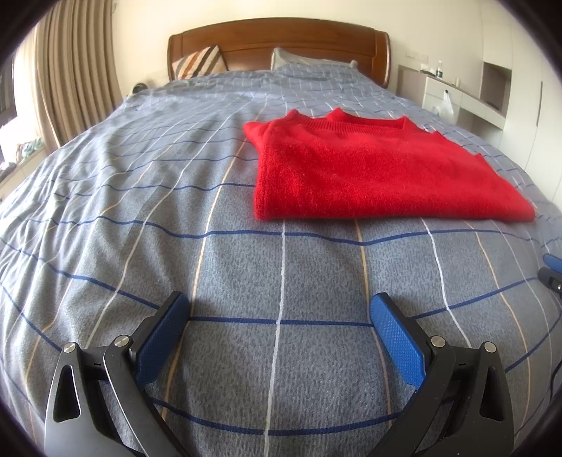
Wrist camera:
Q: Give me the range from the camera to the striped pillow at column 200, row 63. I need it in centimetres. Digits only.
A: 117.4
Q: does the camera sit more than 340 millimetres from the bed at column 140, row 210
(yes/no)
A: no
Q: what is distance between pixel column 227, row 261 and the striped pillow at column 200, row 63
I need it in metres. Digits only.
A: 1.756
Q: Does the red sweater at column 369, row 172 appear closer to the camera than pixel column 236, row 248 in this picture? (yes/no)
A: no
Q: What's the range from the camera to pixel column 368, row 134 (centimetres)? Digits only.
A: 24.8
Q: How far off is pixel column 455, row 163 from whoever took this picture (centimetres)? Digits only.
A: 16.0
